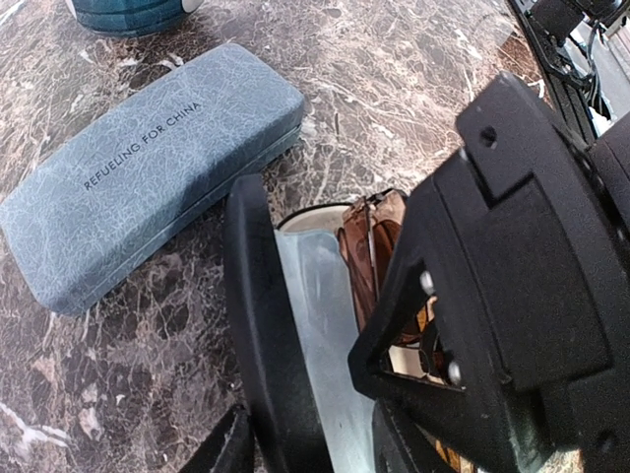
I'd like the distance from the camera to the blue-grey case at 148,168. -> 13.4 cm or so.
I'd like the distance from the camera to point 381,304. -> 9.5 cm or so.
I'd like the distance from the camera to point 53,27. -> 19.5 cm or so.
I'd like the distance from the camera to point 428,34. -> 25.8 cm or so.
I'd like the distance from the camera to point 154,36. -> 20.4 cm or so.
